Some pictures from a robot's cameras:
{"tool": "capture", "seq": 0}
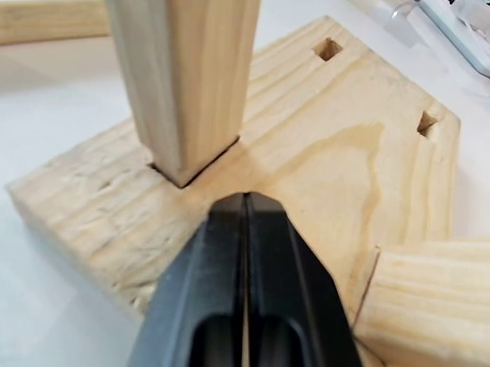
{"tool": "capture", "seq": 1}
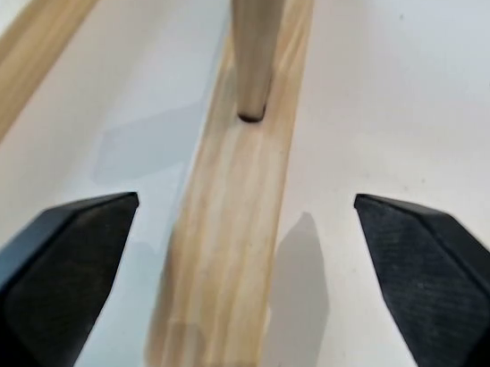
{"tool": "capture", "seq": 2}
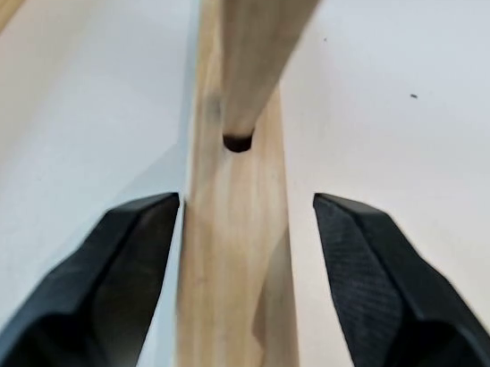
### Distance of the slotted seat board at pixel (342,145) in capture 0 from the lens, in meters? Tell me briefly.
The depth is 0.141 metres.

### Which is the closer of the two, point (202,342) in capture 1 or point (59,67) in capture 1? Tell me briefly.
That's point (202,342) in capture 1.

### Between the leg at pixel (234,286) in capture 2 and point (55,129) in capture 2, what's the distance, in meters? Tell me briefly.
Best guess: 0.098 metres.

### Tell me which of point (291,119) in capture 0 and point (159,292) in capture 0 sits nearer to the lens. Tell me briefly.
Point (159,292) in capture 0 is closer to the camera.

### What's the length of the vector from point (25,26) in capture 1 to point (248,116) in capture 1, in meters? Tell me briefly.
The distance is about 0.106 metres.

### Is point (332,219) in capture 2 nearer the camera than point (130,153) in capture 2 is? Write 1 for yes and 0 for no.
1

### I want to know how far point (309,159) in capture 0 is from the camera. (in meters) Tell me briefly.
It's about 0.128 metres away.

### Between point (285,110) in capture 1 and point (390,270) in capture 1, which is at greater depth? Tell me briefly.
The farther one is point (285,110) in capture 1.

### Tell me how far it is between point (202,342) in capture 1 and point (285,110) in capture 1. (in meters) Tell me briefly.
It comes to 0.091 metres.

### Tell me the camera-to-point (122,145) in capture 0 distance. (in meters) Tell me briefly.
Depth: 0.101 metres.

